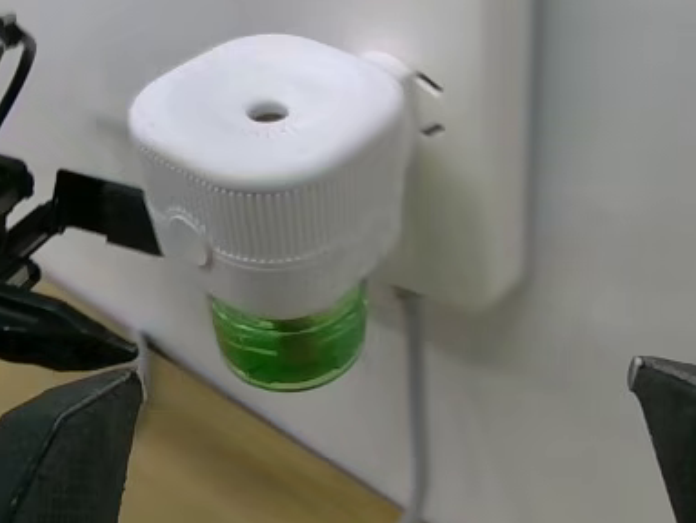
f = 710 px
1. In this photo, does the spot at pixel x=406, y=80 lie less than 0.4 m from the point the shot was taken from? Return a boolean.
True
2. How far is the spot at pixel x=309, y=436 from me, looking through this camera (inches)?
I'd say 16.5 in.
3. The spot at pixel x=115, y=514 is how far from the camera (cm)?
Close to 9.1 cm.
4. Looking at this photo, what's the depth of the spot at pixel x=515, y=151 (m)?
0.208 m or so.
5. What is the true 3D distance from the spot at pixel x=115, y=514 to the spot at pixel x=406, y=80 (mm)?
roughly 144 mm
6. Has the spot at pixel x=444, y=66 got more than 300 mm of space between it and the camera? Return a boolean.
False
